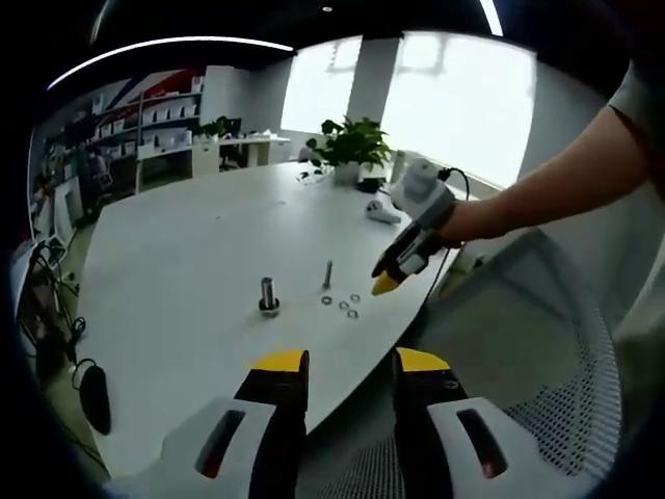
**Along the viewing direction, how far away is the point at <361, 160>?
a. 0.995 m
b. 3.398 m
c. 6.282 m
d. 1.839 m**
a

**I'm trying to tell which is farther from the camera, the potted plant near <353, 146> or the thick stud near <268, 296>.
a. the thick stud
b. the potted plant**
b

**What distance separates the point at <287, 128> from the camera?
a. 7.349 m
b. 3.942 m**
b

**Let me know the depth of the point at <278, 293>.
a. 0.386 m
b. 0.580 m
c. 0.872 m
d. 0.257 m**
a

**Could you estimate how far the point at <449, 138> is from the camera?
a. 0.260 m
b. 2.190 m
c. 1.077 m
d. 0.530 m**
b

